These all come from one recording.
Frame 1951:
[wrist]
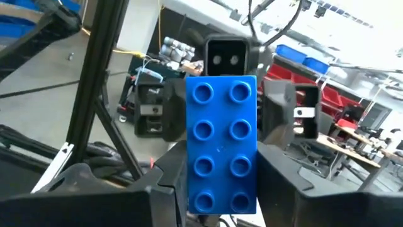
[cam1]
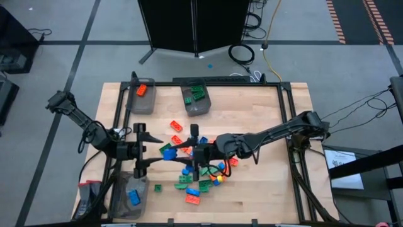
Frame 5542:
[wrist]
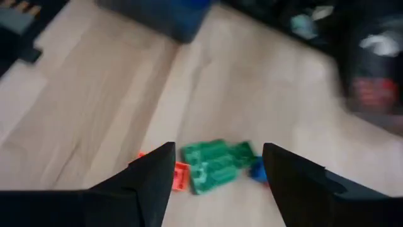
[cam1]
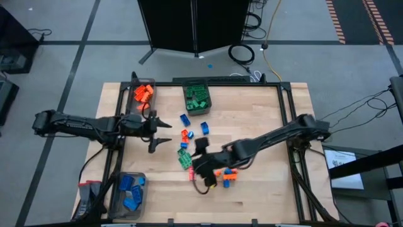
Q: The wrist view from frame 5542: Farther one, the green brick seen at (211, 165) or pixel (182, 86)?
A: Pixel (182, 86).
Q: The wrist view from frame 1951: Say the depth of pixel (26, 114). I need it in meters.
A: 1.895 m.
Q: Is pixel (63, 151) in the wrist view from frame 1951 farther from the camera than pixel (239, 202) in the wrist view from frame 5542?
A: Yep.
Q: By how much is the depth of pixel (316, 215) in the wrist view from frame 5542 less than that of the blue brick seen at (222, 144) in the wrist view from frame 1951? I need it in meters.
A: 0.020 m.
